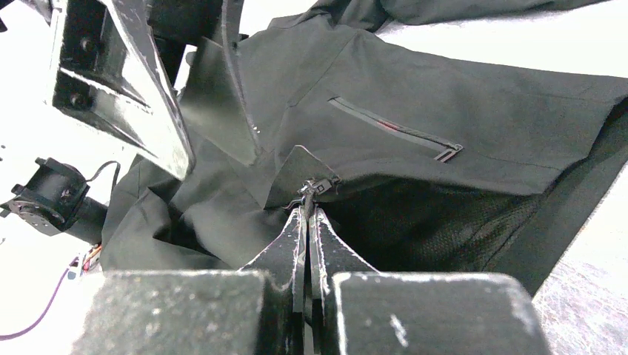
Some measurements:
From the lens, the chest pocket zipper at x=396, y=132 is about 0.32 m away.
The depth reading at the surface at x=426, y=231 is 0.24 m.
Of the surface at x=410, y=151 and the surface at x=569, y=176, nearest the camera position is the surface at x=569, y=176.
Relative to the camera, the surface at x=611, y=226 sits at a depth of 0.20 m.
